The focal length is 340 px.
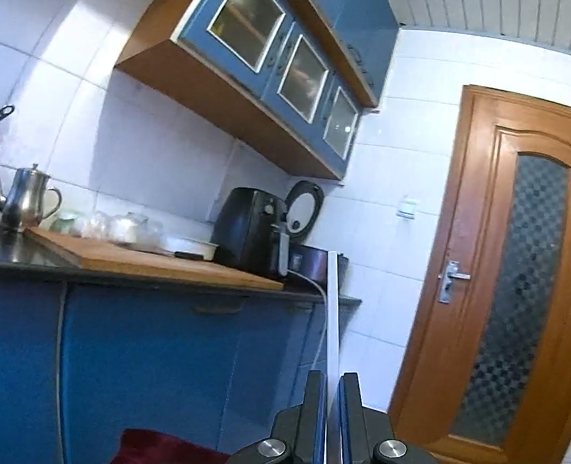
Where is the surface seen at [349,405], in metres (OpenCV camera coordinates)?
(0.018, 0.052, 0.091)

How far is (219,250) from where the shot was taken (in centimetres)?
113.7

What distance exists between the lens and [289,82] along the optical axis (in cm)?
112.3

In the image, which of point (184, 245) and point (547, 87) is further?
point (547, 87)

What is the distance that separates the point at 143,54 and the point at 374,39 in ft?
3.669

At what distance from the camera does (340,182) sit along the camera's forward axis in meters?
1.649

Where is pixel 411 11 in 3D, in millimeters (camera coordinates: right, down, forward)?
(628, -1279, 1523)

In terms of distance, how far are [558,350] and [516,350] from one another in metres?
0.194

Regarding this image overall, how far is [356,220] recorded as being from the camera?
1566 mm

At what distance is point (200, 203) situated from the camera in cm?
130.7

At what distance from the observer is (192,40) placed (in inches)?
29.76

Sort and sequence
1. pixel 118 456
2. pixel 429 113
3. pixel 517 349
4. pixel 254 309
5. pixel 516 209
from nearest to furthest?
pixel 118 456 < pixel 254 309 < pixel 517 349 < pixel 516 209 < pixel 429 113

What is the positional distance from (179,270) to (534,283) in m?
1.305

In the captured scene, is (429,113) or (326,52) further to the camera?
(429,113)

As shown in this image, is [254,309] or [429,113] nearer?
[254,309]

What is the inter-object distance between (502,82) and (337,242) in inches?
46.90

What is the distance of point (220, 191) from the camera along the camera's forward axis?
1.384m

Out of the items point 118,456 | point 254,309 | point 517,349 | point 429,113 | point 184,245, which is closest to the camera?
point 118,456

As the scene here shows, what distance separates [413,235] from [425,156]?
388 mm

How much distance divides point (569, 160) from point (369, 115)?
1.009 meters

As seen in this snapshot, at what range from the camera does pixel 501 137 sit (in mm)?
1283

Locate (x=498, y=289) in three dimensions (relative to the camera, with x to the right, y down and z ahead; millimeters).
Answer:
(859, 209, 1172)

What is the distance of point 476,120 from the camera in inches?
53.38
